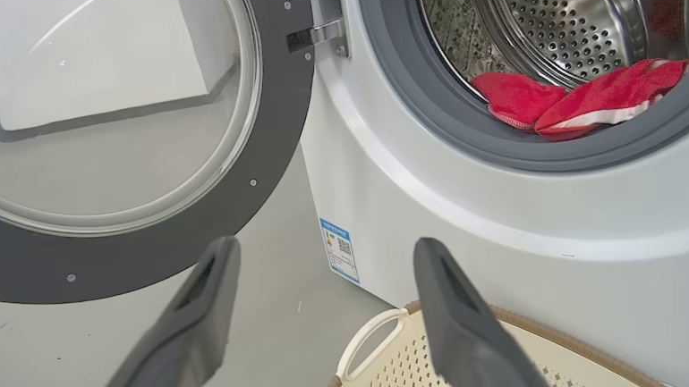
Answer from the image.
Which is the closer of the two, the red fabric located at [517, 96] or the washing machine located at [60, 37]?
Between the red fabric located at [517, 96] and the washing machine located at [60, 37], the one more in the foreground is the washing machine.
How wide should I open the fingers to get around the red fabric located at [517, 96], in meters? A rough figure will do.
To grasp the red fabric located at [517, 96], the gripper must open about 0.05 meters.
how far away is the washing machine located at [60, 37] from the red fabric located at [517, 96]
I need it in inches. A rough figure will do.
Measured point to point, the red fabric located at [517, 96] and the washing machine located at [60, 37] are 17 inches apart.
